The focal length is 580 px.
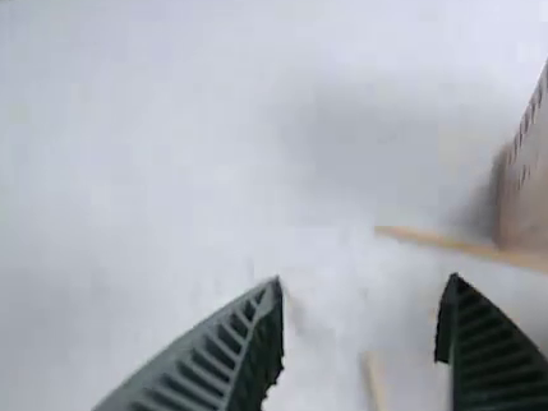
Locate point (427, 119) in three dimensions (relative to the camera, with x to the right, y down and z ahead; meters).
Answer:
(0.093, -0.052, 0.342)

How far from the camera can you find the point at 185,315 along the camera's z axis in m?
0.344

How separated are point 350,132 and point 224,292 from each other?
0.123 metres

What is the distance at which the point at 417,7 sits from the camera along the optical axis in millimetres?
366

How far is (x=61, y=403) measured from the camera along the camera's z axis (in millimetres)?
348

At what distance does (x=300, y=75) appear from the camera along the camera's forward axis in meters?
0.370

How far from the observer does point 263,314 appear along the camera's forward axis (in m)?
0.117

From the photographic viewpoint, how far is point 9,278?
37.7cm

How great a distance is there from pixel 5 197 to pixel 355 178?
0.230 m

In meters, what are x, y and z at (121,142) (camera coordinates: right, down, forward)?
(-0.099, -0.042, 0.386)

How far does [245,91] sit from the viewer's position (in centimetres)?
37.6

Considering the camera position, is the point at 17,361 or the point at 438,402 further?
the point at 17,361

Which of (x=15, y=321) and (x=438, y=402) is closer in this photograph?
(x=438, y=402)

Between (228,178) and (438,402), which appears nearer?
(438,402)

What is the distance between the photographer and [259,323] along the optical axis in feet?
0.380

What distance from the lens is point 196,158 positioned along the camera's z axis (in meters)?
0.370

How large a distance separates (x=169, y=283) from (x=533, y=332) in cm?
20.6

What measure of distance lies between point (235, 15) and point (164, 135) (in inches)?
3.81

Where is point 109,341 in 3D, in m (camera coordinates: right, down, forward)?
(-0.096, 0.080, 0.351)

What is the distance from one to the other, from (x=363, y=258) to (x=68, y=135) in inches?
8.43

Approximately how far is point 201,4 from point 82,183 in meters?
0.147
